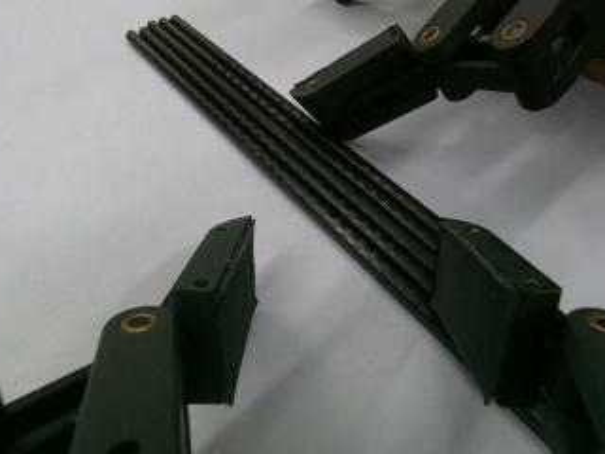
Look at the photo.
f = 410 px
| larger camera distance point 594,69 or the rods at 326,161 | point 594,69 |
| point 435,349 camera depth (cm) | 11 |
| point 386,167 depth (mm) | 138 |
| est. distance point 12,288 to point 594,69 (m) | 0.22 |
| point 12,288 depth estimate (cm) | 11 |
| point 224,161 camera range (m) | 0.14 |
